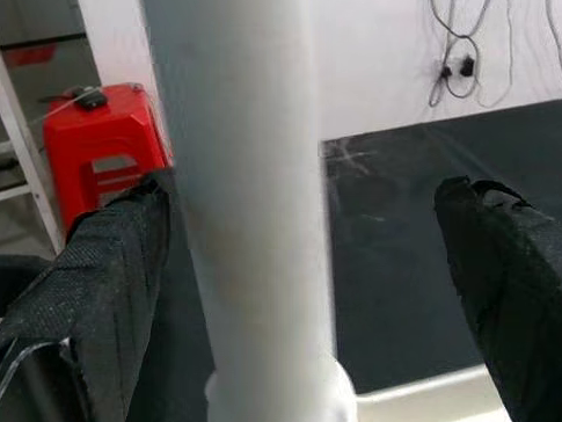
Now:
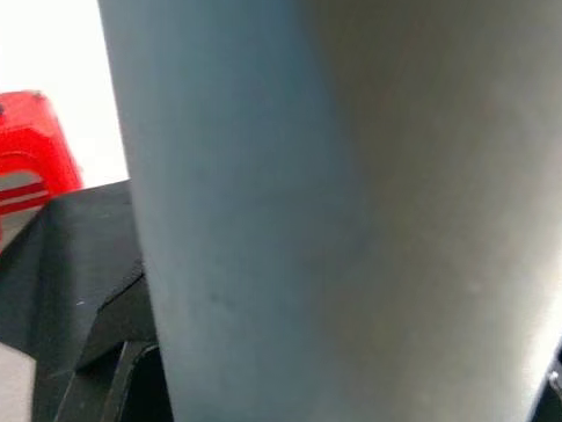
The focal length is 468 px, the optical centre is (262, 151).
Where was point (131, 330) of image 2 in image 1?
on the gripper
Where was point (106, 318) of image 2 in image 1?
on the gripper
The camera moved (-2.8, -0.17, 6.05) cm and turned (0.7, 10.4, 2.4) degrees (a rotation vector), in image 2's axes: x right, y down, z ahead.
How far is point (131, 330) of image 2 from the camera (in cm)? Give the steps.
Same point in image 1: it moves with the camera, so can't triangulate
Depth ~ 6.7 cm
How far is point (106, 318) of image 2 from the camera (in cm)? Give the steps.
Same point in image 1: it moves with the camera, so can't triangulate
Depth ~ 7.2 cm
